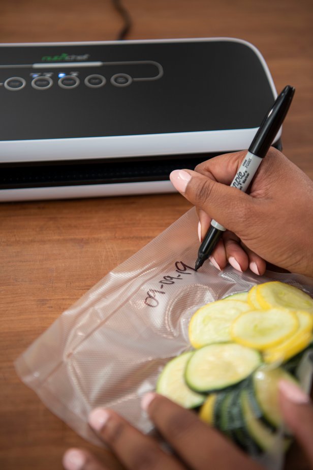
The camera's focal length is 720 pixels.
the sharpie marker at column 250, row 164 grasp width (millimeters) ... 11
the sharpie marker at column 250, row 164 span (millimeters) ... 141
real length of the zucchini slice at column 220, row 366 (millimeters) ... 48
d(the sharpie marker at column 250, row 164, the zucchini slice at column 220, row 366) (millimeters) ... 142
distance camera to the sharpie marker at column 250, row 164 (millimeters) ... 493
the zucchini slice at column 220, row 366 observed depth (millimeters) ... 439
